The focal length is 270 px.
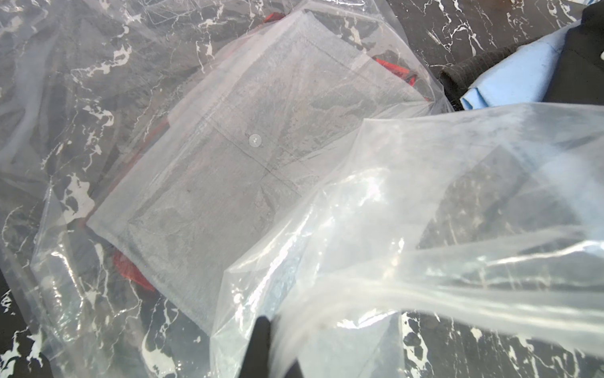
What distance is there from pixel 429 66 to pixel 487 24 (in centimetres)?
16.8

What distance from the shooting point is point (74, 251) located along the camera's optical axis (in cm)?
19.5

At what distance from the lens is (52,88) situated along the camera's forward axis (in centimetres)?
22.5

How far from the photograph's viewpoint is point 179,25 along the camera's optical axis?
28.6cm

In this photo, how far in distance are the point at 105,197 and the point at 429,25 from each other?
18.44 inches

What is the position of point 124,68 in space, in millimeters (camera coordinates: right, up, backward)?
(-182, 116, -252)

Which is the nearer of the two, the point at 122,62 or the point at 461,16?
the point at 122,62

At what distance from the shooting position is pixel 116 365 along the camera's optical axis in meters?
0.18

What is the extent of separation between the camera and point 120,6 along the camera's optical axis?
0.27m

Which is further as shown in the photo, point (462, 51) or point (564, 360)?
point (462, 51)

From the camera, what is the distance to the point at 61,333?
17.9 centimetres

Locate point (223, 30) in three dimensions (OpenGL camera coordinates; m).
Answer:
(-0.094, 0.175, -0.302)

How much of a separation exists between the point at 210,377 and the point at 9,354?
0.14 metres

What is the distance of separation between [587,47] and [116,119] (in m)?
0.51

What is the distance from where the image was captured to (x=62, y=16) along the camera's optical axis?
24.8 centimetres

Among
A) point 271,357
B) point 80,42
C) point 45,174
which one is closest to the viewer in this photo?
point 271,357

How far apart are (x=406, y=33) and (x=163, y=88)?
33.5cm

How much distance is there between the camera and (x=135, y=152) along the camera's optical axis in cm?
23.0

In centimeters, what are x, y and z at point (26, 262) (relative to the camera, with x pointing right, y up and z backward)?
(-21.0, -5.3, -18.3)

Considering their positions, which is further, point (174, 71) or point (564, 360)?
point (564, 360)

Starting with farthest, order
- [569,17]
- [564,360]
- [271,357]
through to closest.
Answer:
[569,17] → [564,360] → [271,357]

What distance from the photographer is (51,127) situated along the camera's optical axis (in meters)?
0.21

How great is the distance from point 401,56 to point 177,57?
0.28 m
